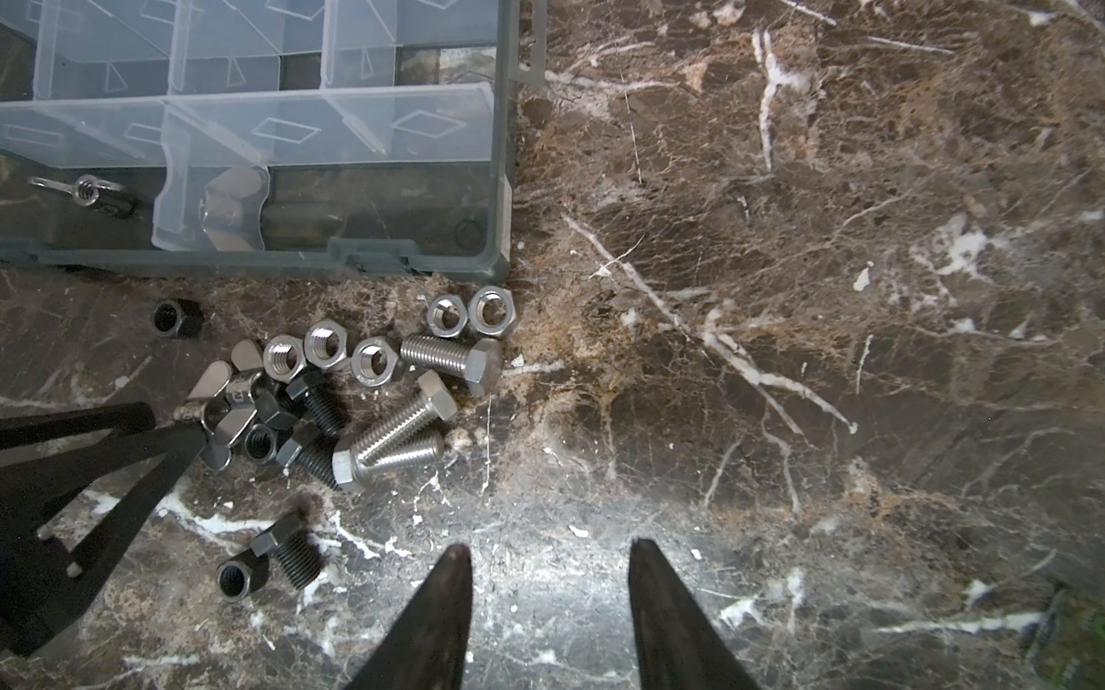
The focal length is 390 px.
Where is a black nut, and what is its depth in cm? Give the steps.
Location: (178, 317)
Edge pixels: (151, 318), (202, 318)
Size in the image = 202 − 151 = 51 px
Real size ≈ 2.7 cm
Distance from the camera = focal length × real size ÷ size in the image = 390 × 2.7 ÷ 51 = 20.6 cm
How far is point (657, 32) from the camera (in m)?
0.209
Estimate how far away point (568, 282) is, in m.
0.205
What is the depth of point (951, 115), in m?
0.190
